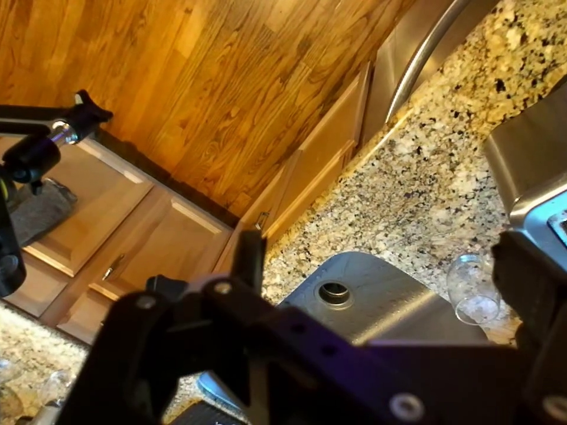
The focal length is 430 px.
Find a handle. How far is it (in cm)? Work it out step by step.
Position in the image: (117, 260)
Opposite edges: (102, 280), (124, 254)
Size in pixels = √((124 − 102)² + (280 − 254)²) = 34 px
Actual size ≈ 12.1 cm
Depth = focal length × actual size / size in pixels = 430 × 12.1 / 34 = 153.0 cm
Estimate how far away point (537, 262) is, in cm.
13.3
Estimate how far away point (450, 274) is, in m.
0.80
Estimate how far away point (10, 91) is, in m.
1.91
